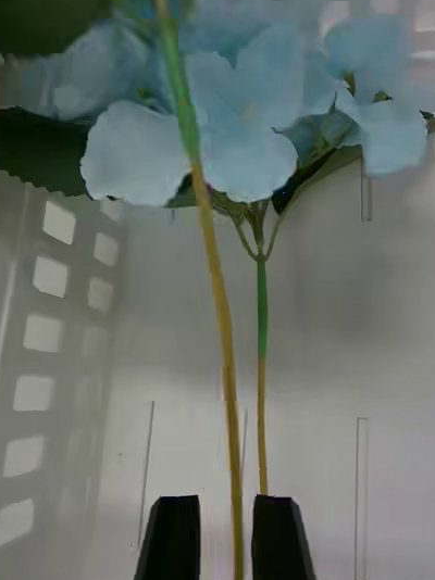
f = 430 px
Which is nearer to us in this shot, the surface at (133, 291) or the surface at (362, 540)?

The surface at (362, 540)

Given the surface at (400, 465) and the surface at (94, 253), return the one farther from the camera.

The surface at (94, 253)

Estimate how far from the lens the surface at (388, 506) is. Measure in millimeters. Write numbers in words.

One hundred ninety-eight millimetres

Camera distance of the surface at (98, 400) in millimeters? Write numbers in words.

Two hundred twenty-five millimetres

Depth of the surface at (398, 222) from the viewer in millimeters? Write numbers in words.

Two hundred twenty-seven millimetres

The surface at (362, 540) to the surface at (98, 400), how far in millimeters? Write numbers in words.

One hundred forty-seven millimetres

